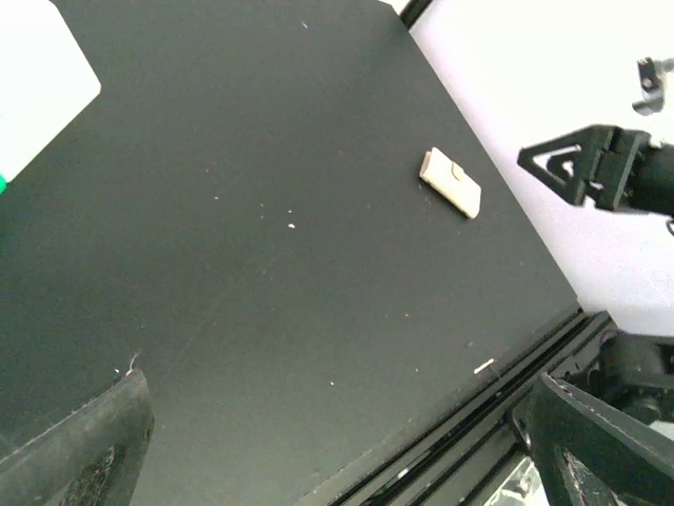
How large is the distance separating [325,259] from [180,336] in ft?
0.55

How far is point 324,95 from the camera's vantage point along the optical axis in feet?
1.87

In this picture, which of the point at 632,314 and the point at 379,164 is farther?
the point at 632,314

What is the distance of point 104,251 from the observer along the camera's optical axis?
31.3cm

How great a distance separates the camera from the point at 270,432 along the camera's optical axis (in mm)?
318

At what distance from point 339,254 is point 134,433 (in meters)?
0.36

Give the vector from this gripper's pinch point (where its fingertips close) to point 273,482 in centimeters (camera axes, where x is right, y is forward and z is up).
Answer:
(-4.8, 20.6, -13.3)

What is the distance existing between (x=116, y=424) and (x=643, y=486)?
0.09 metres

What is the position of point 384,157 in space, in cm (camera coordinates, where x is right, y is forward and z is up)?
(6.6, 57.6, 13.7)

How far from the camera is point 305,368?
0.36 meters

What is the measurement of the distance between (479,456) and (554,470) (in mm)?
385

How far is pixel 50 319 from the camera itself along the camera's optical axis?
0.27 metres

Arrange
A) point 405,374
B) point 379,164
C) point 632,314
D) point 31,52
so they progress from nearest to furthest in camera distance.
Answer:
point 31,52, point 405,374, point 379,164, point 632,314

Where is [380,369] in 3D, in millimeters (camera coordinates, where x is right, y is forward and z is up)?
(42, 404, -110)

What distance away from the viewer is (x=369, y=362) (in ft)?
1.31

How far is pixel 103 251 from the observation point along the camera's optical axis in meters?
0.31

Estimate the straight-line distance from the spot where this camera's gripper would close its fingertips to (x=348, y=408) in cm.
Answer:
28.7

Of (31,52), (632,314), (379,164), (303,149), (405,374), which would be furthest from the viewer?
(632,314)

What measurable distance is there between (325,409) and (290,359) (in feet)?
0.17

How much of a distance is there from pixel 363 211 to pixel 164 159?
0.748ft

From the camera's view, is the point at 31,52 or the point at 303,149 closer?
the point at 31,52

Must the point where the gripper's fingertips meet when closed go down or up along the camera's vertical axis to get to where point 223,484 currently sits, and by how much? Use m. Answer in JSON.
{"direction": "down", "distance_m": 0.125}

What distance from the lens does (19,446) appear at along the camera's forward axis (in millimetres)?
61

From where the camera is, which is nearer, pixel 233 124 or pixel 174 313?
pixel 174 313

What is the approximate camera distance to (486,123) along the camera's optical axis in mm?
837

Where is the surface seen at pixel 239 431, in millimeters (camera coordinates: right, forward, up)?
(-73, 306, -130)

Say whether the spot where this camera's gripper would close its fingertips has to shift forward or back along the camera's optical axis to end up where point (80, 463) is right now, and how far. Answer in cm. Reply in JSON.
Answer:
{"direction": "back", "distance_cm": 2.5}
